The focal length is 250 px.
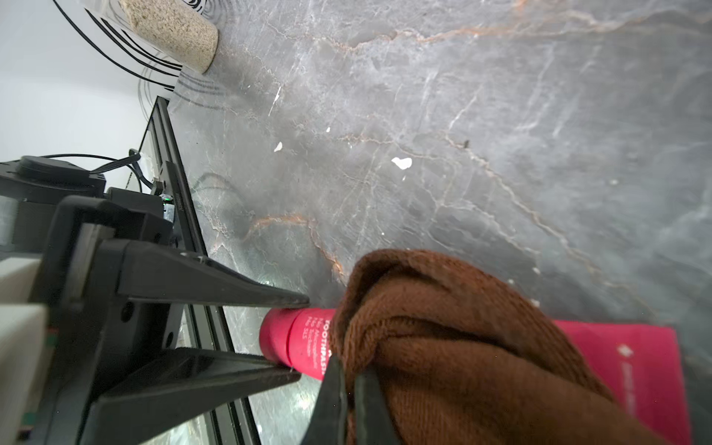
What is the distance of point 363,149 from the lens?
0.486 ft

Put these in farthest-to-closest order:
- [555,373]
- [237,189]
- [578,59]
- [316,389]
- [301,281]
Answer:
[237,189] > [301,281] > [316,389] > [578,59] > [555,373]

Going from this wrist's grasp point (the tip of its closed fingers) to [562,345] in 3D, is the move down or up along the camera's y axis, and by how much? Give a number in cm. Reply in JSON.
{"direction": "up", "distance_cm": 2.0}

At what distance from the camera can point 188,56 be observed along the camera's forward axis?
322mm

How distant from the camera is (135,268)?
0.098 m

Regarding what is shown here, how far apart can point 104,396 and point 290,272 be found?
99mm

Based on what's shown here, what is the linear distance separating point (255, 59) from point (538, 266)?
289 millimetres

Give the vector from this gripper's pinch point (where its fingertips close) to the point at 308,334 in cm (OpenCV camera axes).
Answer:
(-1.9, -0.3, 1.8)

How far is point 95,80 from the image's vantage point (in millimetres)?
440

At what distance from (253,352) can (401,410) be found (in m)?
0.150

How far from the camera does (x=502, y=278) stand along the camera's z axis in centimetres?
9.6

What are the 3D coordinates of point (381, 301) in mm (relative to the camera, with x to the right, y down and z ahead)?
(11, 25, 83)

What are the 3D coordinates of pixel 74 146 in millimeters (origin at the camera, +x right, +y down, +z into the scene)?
(-542, -137, 490)

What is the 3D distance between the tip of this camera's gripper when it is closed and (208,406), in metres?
0.063

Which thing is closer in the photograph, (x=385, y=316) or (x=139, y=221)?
(x=385, y=316)

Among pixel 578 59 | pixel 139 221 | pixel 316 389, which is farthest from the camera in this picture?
pixel 316 389

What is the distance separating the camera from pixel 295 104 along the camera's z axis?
0.199 meters

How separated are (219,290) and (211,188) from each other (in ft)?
0.670

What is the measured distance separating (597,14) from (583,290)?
0.301 feet

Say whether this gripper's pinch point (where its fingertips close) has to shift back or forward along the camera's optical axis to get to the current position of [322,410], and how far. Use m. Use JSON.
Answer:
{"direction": "back", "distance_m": 0.025}

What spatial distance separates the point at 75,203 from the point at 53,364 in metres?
0.054

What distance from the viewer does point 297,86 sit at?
200 millimetres

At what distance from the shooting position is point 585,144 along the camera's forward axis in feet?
0.283

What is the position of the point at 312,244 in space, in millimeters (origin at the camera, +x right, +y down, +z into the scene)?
(-25, 14, 164)

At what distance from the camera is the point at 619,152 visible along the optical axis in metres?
0.081

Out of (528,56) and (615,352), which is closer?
(615,352)

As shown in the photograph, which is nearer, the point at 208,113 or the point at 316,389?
the point at 316,389
